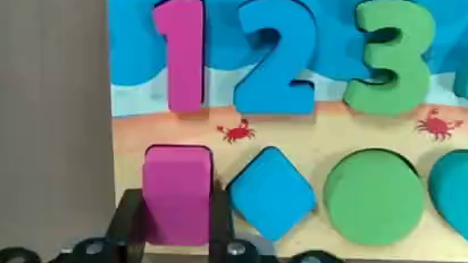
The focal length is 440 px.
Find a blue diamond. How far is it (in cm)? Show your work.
Location: (274, 192)
Edge pixels: (245, 167), (296, 224)
Apparent size = sqrt((296 - 245)**2 + (224 - 167)**2) = 76 px
Physical size ~ 2.8 cm
Distance from the camera = focal length * physical size / apparent size = 440 * 2.8 / 76 = 16.2 cm
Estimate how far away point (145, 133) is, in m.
0.158
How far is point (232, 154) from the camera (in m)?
0.158
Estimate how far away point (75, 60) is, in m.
0.157
